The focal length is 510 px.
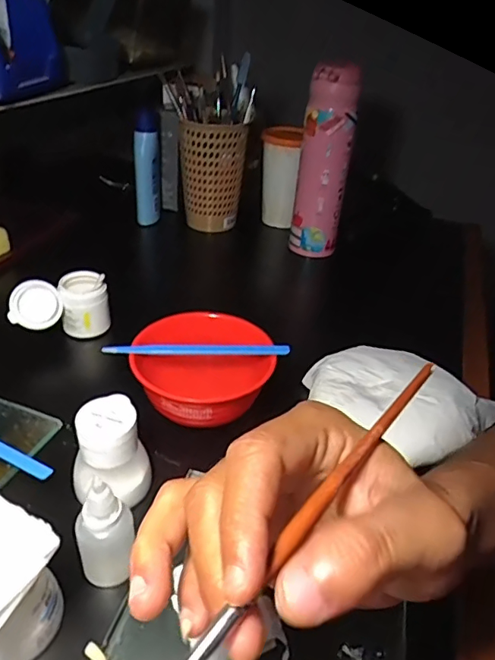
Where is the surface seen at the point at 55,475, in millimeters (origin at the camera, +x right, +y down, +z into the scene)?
(-130, 99, 348)

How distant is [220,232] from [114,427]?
0.446 m

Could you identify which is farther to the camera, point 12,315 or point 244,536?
point 12,315

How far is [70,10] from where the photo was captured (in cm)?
66.7

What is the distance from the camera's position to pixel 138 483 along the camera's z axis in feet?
1.098

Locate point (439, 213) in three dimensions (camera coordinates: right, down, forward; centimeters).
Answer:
(29.2, -17.7, 77.7)

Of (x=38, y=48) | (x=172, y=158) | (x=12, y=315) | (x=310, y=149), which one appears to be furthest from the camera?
(x=172, y=158)

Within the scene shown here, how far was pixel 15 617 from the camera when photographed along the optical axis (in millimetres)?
246

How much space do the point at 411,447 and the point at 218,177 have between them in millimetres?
436

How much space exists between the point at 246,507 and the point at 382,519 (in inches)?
1.77

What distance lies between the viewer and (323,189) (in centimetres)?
60.8

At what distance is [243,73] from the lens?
0.632 m

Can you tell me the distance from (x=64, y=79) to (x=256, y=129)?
267 millimetres

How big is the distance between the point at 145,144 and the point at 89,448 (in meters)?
0.461

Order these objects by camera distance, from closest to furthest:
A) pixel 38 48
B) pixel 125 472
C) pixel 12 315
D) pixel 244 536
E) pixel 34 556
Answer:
pixel 244 536, pixel 34 556, pixel 125 472, pixel 12 315, pixel 38 48

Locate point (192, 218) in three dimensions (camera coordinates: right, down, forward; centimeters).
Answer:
(-7.6, -15.6, 71.0)

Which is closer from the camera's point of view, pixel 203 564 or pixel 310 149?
pixel 203 564

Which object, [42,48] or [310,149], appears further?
[310,149]

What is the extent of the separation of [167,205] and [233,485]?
63.8 cm

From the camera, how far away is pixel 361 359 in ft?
1.366

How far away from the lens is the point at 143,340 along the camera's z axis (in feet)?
1.430

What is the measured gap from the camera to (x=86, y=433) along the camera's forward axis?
12.27 inches

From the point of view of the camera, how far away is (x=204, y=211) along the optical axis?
69.2 cm
